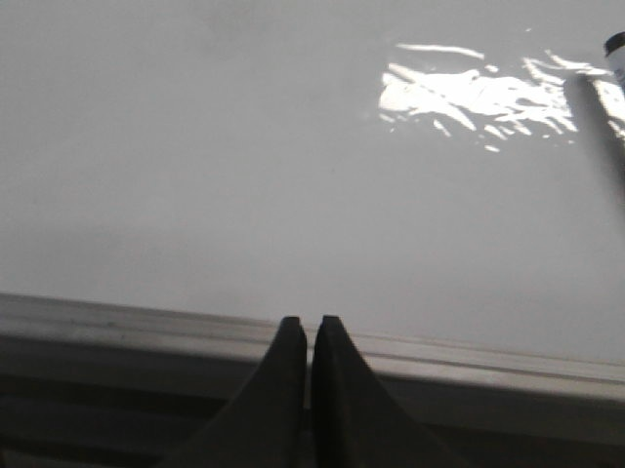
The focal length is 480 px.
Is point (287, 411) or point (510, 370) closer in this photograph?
point (287, 411)

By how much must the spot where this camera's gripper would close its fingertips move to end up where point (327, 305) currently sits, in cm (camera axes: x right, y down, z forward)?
(0.7, 0.9, 10.6)

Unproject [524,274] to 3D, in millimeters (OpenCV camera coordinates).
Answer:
(98, 28, 225)

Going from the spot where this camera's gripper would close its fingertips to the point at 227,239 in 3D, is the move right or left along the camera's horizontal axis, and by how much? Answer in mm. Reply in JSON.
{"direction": "left", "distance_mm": 40}

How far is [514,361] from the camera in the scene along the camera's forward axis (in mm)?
218

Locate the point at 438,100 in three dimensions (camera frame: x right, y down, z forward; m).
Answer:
(0.063, -0.057, 0.241)

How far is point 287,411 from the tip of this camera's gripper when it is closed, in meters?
0.042

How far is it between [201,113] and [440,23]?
5.11 inches

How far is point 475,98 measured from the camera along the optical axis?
0.241 m

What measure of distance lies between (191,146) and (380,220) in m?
0.099

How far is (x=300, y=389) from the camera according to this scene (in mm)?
82

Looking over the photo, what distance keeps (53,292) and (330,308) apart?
0.420 feet

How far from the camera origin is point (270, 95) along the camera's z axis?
0.241 meters

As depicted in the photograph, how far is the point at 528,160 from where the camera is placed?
235mm

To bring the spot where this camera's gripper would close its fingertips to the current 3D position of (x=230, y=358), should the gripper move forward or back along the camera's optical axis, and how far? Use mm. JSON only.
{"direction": "forward", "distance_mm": 95}

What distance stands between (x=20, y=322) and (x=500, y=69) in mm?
258

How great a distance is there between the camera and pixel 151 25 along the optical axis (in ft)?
0.810

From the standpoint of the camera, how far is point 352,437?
6.8 cm

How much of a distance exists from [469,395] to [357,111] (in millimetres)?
141

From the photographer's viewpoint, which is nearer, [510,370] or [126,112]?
[510,370]

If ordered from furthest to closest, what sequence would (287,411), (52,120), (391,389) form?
(52,120) > (391,389) > (287,411)

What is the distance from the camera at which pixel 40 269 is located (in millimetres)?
226

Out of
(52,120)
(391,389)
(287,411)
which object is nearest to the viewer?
(287,411)

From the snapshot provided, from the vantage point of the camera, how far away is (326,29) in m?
0.247

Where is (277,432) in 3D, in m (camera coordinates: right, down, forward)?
(-0.005, 0.031, 0.069)

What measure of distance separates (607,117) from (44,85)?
0.278m
